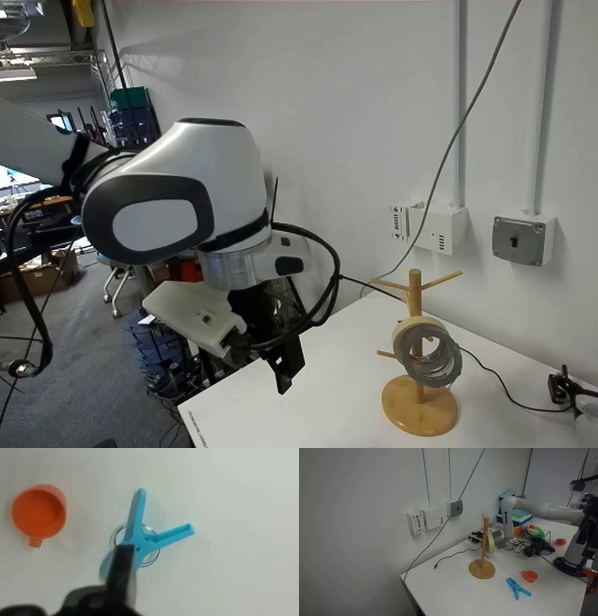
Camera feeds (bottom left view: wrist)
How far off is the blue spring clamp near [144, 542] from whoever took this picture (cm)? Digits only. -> 49.7
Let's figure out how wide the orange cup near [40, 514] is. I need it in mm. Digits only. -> 61
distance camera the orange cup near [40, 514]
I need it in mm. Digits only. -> 460
